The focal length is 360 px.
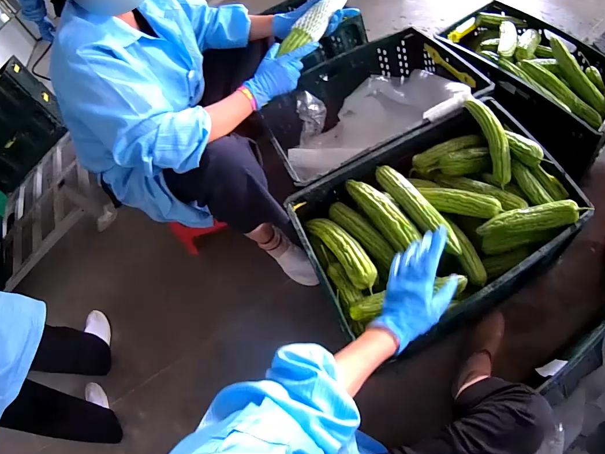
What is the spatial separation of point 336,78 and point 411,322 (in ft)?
2.813

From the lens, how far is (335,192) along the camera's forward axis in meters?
0.866

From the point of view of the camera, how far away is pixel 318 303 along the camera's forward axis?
102.3 centimetres

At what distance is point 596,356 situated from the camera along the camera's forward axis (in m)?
0.640

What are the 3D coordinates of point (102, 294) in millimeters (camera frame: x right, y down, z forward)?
(-863, 292, 1346)

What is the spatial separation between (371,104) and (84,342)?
1242 millimetres

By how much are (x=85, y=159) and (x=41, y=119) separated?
143.7 centimetres

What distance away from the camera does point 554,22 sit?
4.166ft

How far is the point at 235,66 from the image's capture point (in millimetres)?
890

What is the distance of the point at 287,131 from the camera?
1.164 metres

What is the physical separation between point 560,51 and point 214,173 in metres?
1.028

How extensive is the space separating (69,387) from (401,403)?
1077mm

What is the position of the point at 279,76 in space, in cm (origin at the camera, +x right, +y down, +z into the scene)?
(-4.5, -31.5, 69.8)

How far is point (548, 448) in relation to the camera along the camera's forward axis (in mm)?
471

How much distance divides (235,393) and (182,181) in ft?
1.455

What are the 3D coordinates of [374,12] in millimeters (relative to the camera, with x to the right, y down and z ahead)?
(398, -1141, 1634)

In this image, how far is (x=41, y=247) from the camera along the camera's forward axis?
136.5cm

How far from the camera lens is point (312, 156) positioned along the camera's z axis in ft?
3.607
